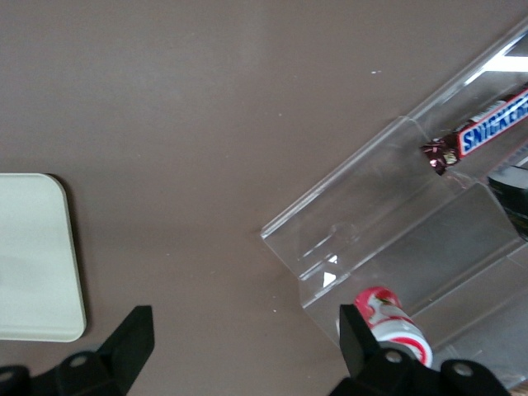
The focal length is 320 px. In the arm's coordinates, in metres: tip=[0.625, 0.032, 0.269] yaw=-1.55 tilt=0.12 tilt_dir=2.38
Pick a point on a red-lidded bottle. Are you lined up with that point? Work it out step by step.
Red-lidded bottle: at (386, 318)
Where the gripper would land: (278, 194)
Offset right in the image ~ 0.107 m
Offset up in the image ~ -0.089 m
Image right, in the arm's axes = (cos(yaw), sin(yaw)) = (cos(-1.55), sin(-1.55)) = (0.021, -1.000)
Image up, in the arm's axes = (-sin(yaw), cos(yaw)) = (1.000, 0.021)
Move = offset right * image right + offset up * image up = 0.107 * (0.021, -1.000) + (-0.089) * (1.000, 0.021) = (-0.087, -0.109) m
Goal = tip + move = (0.625, 0.032) + (-0.087, -0.109) = (0.538, -0.077) m
Distance to move = sqrt((-0.087)**2 + (-0.109)**2) = 0.139 m
Lined up (within 0.02 m)? 0.139 >= 0.02, so no
